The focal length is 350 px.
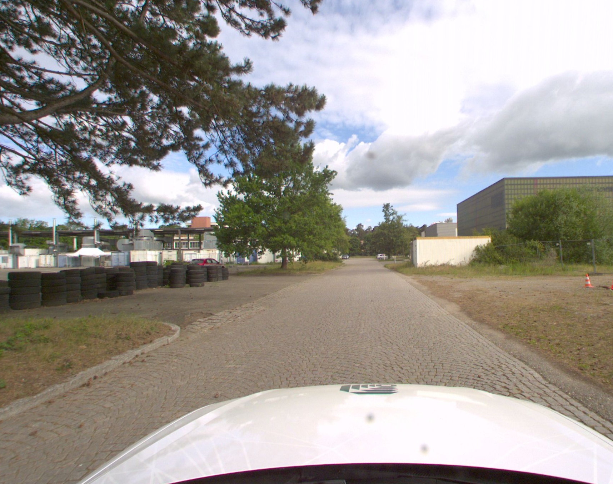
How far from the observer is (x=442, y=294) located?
11.8 m

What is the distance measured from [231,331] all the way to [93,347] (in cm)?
241

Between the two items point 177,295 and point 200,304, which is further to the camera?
point 177,295

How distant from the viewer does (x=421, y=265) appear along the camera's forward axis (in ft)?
89.0

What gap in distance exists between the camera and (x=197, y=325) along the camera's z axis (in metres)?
8.19

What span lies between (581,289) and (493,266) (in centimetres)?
1410

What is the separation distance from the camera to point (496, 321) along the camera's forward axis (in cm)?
686

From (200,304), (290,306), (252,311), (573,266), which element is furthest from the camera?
(573,266)

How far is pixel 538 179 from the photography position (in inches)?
1512

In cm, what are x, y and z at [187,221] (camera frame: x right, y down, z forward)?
(-372, -63, 1201)

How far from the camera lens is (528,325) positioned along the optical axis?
6368 mm

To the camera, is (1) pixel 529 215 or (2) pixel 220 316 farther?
(1) pixel 529 215

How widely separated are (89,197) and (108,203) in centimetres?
58

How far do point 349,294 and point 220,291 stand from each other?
5943mm

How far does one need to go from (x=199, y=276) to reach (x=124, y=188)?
21.1 ft

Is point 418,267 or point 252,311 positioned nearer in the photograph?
point 252,311

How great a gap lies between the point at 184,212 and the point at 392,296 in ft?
24.9

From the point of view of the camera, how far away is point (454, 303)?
9.62 meters

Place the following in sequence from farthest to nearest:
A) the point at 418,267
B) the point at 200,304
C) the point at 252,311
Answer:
the point at 418,267 > the point at 200,304 > the point at 252,311

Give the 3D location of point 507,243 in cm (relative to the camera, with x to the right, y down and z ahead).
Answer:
(1610, 10, 2550)

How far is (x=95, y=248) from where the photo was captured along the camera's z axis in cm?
7242

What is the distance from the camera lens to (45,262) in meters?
74.2

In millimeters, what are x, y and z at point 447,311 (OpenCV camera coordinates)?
(3689, 1789, 8496)
